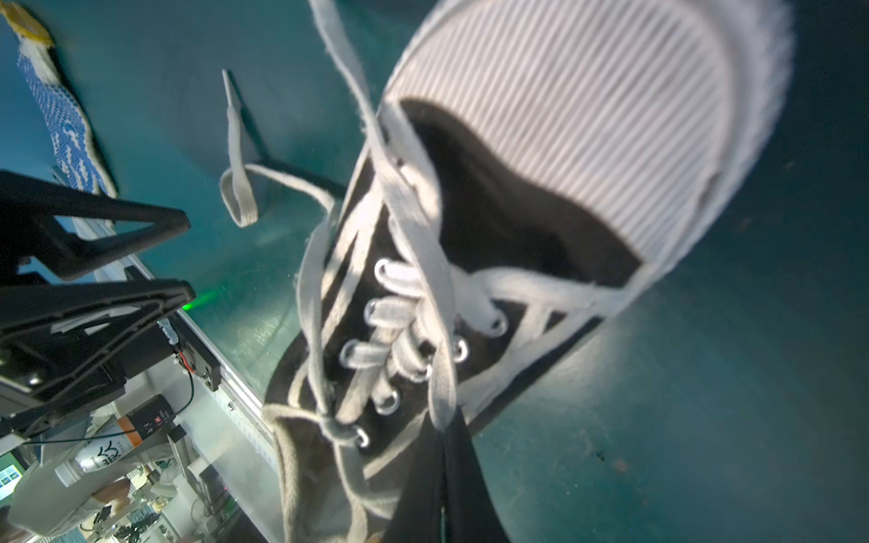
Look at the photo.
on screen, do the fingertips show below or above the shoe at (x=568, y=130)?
The fingertips appear below the shoe at (x=568, y=130) in the image.
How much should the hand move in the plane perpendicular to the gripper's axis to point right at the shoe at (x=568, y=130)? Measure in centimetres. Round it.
Slide 3 centimeters to the right and 8 centimeters up.
